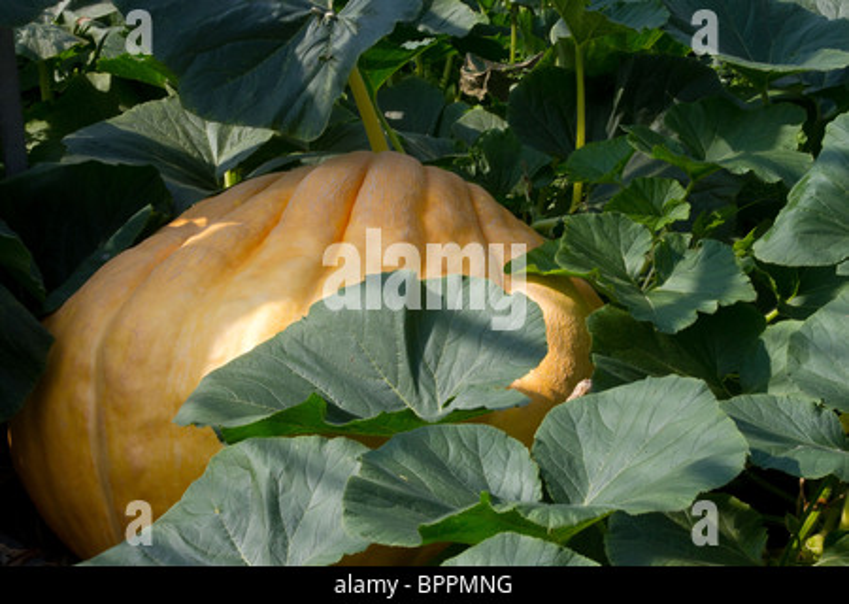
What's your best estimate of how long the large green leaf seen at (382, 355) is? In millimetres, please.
I'd guess 436 millimetres.
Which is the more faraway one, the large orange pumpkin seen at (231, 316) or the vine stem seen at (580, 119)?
That's the vine stem.
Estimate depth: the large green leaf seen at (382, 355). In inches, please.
Looks like 77.5 inches.
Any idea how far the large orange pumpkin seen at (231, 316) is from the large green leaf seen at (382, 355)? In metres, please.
The distance is about 0.254 metres.
